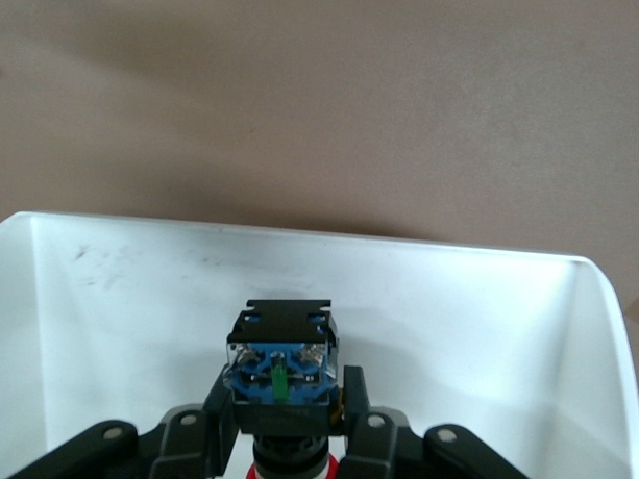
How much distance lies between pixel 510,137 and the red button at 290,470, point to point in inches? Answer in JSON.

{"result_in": 10.2}

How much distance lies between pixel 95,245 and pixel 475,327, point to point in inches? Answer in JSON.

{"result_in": 7.9}

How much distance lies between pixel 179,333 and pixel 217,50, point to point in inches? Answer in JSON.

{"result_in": 8.4}

